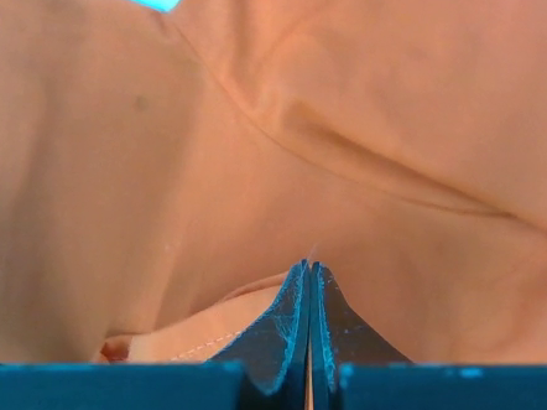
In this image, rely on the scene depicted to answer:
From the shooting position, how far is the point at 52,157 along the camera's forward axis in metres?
0.23

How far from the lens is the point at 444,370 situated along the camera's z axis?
33 millimetres

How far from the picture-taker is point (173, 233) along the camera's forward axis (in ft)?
0.71

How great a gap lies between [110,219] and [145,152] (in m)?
0.03

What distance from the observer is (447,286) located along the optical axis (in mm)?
193

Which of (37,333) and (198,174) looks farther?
(37,333)

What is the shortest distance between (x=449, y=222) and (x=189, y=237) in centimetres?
11.0

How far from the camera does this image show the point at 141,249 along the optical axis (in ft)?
0.72

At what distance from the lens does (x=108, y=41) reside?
0.708ft

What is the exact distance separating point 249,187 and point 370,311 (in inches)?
2.88

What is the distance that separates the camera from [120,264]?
222 millimetres

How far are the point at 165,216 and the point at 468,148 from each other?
0.13 metres

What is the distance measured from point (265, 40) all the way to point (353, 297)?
0.11 metres

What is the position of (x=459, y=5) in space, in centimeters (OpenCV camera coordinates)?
(7.3, -7.8, 18.5)

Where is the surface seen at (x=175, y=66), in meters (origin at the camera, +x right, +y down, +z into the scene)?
(-0.041, -0.059, 0.210)

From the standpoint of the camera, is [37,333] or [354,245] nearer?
[354,245]

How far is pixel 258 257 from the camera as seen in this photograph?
0.685 feet

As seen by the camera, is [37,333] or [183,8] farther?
[37,333]

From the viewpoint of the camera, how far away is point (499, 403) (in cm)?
3.1

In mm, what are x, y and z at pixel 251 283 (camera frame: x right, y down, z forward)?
(-9, 34, 210)

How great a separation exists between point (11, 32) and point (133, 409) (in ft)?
0.78
